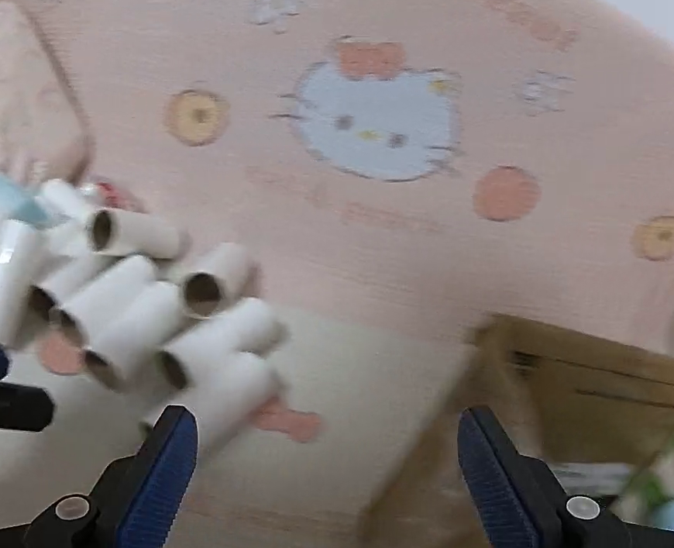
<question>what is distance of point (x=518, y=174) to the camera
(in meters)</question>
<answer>0.466</answer>
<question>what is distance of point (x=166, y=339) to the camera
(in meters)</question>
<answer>0.384</answer>
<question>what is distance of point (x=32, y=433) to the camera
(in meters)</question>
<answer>0.307</answer>
